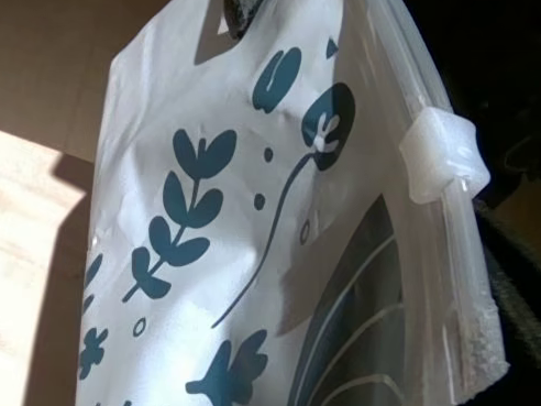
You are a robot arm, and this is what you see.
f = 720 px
Work out how far pixel 261,169 is from pixel 53,72. Answer in cm. Return JSON.
Answer:
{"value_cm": 131.5}
Work out how far pixel 195,85 is from pixel 174,117. Answer in cm. Return JSON.
Answer:
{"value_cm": 0.9}
Work out how far pixel 361,120 is from pixel 310,227. Answer in cm. Return JSON.
Answer:
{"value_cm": 1.9}
What's the depth to pixel 361,120 in cm? Return JSON.
Answer:
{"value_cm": 11.5}
What's the z-distance of pixel 310,227 from the camera in cm? Return JSON.
Answer:
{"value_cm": 12.2}
